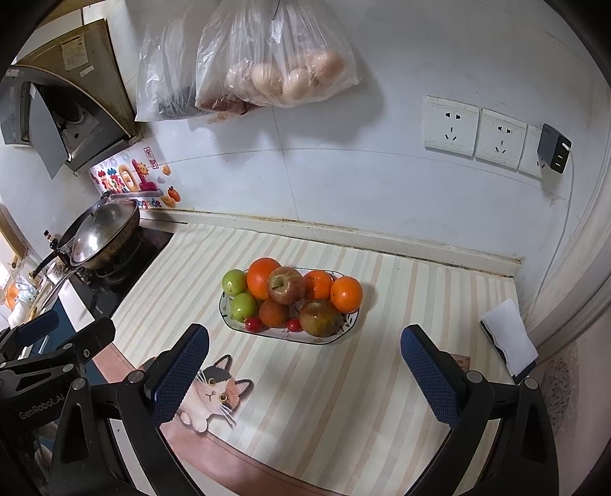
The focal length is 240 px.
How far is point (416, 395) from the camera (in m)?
0.303
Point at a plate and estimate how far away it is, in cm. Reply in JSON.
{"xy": [302, 336], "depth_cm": 40.0}
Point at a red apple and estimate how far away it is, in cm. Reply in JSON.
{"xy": [285, 283], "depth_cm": 37.7}
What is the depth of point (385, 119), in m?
0.314
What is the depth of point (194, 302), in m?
0.509
